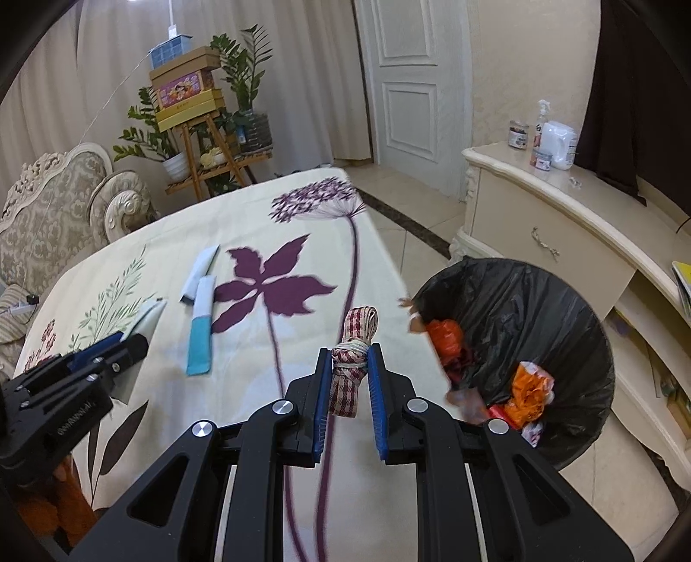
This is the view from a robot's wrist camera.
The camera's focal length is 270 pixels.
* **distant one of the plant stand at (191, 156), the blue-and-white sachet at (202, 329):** the plant stand
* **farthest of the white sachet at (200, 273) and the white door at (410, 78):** the white door
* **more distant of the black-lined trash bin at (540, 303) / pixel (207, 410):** the black-lined trash bin at (540, 303)
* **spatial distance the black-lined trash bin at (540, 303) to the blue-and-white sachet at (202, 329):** 38.2 cm
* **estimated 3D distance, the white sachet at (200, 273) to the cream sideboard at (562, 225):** 81.8 cm
